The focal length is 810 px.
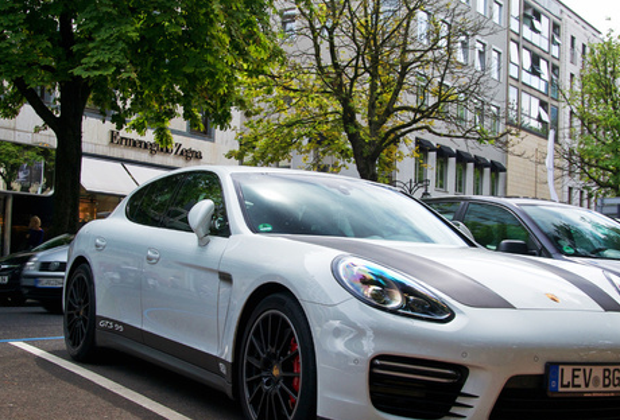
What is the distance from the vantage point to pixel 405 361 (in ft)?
11.5

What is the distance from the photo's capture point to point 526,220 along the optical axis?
24.0 feet

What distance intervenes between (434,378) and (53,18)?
13688 mm

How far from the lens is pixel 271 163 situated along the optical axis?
90.3 feet

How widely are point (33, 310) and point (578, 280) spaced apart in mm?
10441

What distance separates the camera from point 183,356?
486 centimetres

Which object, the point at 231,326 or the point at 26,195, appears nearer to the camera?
the point at 231,326

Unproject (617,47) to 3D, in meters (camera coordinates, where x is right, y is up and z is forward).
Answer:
(14.51, 7.65, 38.13)

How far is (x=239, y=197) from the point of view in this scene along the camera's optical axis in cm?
495

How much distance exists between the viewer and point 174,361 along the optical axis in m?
4.97

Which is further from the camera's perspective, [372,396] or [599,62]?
[599,62]

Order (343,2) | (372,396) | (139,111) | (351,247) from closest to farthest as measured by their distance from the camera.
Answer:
(372,396)
(351,247)
(139,111)
(343,2)

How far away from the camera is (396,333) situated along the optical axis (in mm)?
3497

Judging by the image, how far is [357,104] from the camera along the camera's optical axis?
25.1 meters

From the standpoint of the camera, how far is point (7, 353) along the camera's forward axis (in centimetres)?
696

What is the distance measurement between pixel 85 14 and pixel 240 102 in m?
4.03

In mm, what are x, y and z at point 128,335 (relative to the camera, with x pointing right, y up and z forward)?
(-1250, -869, 5601)

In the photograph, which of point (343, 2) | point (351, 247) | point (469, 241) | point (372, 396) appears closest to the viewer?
point (372, 396)

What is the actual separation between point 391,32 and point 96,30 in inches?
480

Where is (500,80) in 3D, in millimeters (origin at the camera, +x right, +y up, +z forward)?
(11283, 7694, 47934)

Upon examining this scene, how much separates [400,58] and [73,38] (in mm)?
11651

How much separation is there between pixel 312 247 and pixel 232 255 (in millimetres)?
576

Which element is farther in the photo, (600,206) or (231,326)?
(600,206)
